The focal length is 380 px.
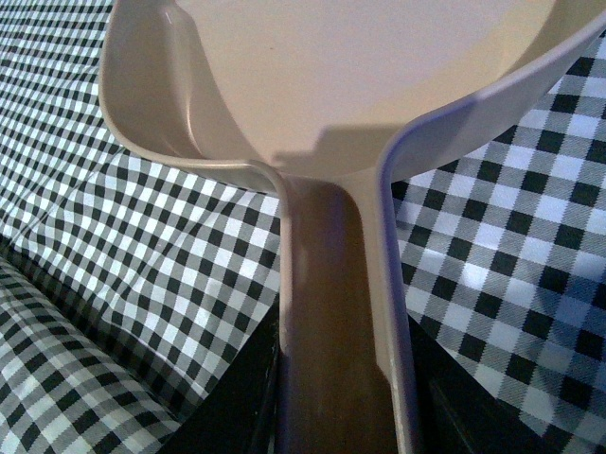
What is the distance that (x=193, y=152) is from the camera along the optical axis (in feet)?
0.68

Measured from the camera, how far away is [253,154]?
194mm

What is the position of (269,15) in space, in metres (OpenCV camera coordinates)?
(-0.019, -0.124, 0.214)

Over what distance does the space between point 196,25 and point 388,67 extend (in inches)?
4.95

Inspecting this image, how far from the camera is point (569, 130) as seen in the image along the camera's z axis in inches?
6.75

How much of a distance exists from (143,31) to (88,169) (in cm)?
17.8

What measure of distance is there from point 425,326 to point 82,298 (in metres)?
0.27

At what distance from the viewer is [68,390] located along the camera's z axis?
20.3 centimetres

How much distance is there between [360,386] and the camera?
0.09m

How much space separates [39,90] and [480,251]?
19.06 inches

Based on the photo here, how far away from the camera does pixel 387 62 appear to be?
0.18 metres

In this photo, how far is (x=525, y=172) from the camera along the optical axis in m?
0.18

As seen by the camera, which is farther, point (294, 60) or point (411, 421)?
point (294, 60)

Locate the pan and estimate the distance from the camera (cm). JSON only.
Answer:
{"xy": [331, 66], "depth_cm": 19.3}

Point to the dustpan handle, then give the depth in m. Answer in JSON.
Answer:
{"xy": [331, 313], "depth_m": 0.093}

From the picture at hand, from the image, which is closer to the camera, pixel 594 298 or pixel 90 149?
pixel 594 298

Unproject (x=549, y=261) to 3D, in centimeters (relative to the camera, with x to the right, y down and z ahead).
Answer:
(10.9, 1.3, 16.5)

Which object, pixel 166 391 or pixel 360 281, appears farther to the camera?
pixel 166 391

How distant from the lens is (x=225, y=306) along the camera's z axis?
235 mm
